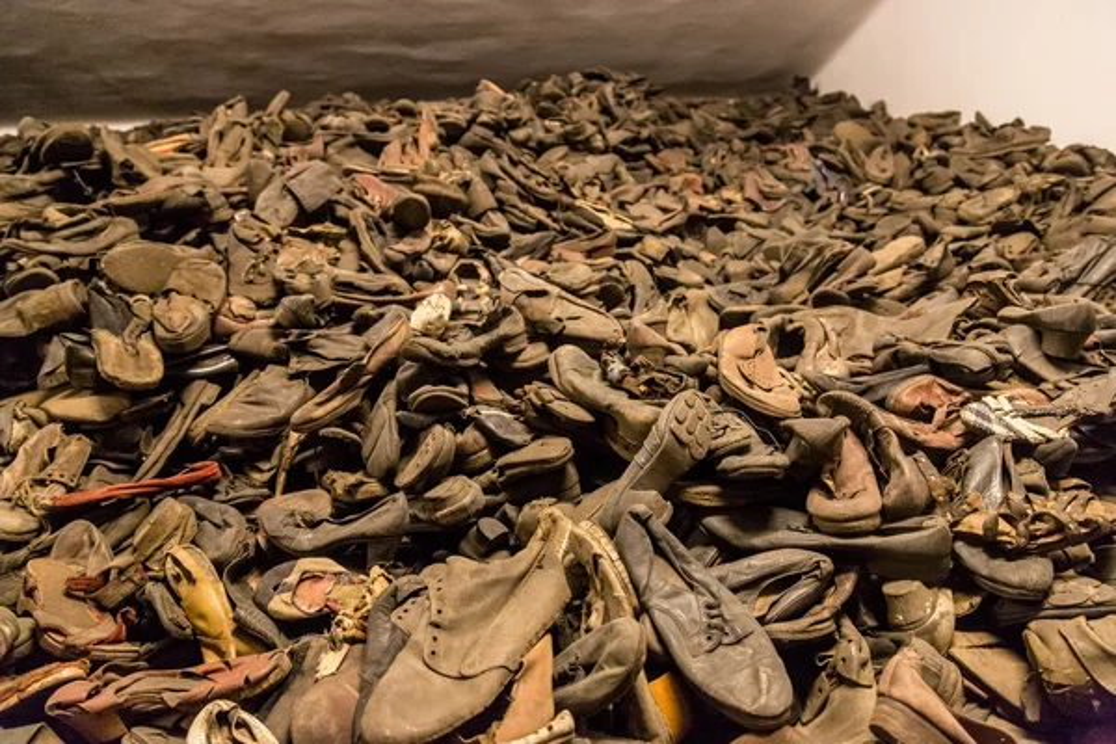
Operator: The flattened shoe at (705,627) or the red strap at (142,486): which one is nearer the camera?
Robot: flattened shoe
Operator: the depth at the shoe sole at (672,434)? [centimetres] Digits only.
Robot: 96.3
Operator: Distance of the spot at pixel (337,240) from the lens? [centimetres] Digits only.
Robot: 140.2
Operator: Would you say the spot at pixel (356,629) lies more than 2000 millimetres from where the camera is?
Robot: no
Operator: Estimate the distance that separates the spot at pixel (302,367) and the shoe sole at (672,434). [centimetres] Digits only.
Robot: 48.3
